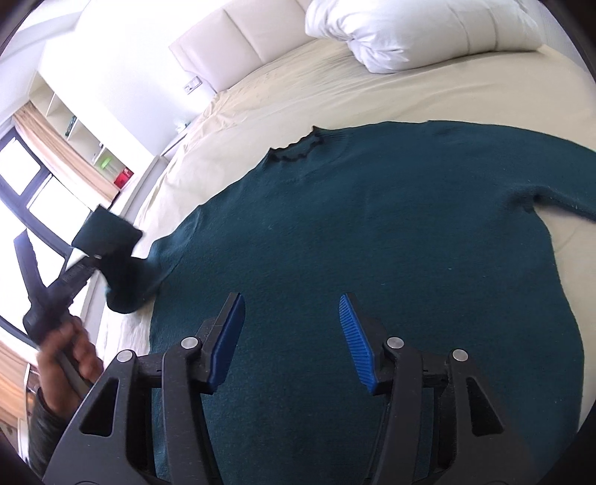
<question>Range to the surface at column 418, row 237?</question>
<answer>About 17.9 cm from the camera.</answer>
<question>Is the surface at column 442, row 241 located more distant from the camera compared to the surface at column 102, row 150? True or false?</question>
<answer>false</answer>
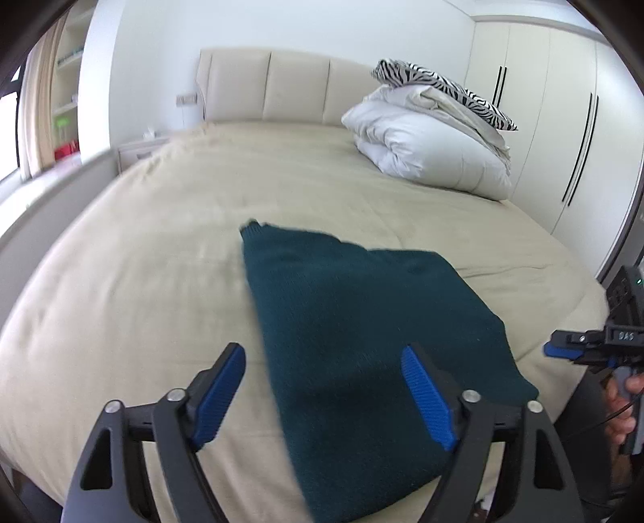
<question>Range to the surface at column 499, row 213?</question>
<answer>About 68.2 cm from the camera.</answer>
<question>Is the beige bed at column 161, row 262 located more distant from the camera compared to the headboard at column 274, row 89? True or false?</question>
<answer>false</answer>
